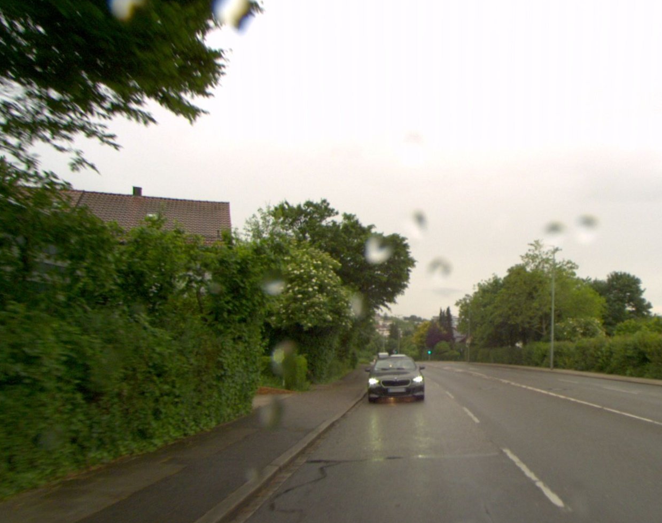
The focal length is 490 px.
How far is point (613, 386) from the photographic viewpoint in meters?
16.7

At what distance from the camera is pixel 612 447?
20.9ft

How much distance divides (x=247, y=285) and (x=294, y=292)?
9895 mm

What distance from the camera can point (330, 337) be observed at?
72.8 ft

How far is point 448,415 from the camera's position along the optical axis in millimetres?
10999

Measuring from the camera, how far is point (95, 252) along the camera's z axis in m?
7.80

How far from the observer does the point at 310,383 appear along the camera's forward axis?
19.2 meters

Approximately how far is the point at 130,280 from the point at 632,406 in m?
11.5

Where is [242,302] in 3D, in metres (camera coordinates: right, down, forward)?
(-1.74, 0.90, 10.67)

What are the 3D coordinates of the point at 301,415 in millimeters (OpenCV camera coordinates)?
(-743, 4031, 12672)

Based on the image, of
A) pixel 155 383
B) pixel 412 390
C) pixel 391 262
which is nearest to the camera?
pixel 155 383

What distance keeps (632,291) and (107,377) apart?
73658 mm

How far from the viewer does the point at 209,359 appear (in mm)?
9525

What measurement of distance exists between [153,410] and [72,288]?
282 cm

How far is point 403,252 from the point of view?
97.7 feet

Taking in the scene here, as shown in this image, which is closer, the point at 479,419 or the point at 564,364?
the point at 479,419

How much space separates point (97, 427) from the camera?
6.55 metres

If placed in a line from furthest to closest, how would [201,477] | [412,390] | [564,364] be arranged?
[564,364] > [412,390] > [201,477]

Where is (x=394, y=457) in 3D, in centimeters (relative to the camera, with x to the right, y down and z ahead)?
(100, 310, 736)

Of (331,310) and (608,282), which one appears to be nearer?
(331,310)

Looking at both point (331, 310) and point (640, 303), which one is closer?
point (331, 310)

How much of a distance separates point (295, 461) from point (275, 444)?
4.34 feet

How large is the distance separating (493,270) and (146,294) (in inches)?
2853
